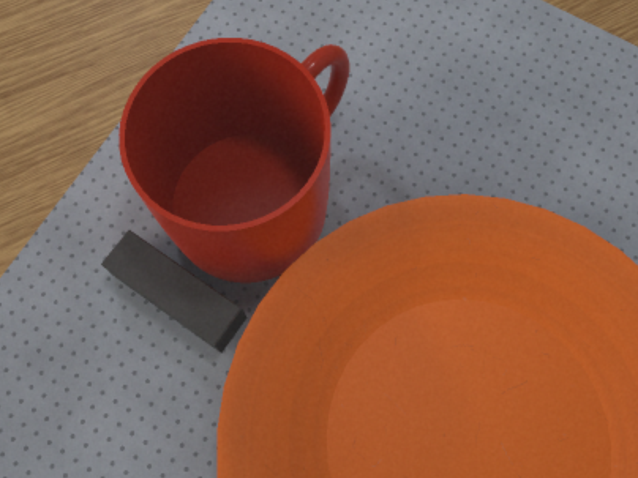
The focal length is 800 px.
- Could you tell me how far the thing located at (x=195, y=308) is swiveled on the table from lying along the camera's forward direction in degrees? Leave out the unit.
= 52
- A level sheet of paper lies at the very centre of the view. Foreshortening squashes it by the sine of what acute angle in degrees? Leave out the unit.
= 74
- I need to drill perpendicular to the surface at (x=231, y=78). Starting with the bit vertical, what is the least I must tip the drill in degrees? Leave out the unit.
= 89
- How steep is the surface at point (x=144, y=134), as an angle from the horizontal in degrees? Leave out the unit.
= 90
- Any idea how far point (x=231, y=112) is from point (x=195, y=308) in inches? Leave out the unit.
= 4.2
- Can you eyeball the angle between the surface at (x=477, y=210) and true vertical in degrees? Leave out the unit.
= 66
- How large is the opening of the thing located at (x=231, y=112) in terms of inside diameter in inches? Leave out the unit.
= 3.5
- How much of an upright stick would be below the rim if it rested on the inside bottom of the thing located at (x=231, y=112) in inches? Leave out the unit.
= 4.0
